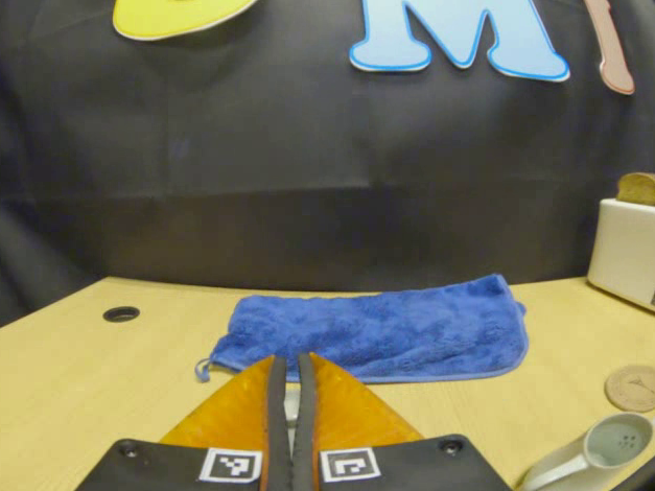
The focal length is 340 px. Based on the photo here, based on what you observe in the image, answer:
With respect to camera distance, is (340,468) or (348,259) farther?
(348,259)

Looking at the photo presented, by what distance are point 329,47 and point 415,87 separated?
0.496 feet

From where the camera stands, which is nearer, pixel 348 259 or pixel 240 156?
pixel 240 156

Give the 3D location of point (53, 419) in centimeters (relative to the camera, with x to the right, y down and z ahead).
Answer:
(-24.0, 19.5, 19.0)

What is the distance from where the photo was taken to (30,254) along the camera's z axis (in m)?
0.53

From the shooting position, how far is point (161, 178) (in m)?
0.52

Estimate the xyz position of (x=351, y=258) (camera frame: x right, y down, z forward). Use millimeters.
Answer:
(39, 24, 548)

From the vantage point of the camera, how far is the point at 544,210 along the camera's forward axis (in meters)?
0.50

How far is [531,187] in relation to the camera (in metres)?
0.49

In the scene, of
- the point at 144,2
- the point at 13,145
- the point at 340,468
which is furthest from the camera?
the point at 13,145

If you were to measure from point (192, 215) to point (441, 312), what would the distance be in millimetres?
421

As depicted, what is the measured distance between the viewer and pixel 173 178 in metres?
0.52

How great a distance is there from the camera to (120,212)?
540mm

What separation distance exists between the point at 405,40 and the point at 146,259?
632 millimetres

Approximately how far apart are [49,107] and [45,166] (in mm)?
141

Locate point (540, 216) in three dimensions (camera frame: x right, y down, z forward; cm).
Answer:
(37.3, -4.6, 50.2)

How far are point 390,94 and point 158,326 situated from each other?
0.51 metres

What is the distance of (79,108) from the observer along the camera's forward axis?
45.8 centimetres

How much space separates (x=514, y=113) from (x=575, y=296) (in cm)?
36.4

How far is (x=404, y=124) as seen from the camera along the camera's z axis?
47.5cm

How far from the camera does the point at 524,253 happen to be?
0.53 meters

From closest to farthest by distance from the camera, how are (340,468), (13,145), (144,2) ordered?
(340,468), (144,2), (13,145)
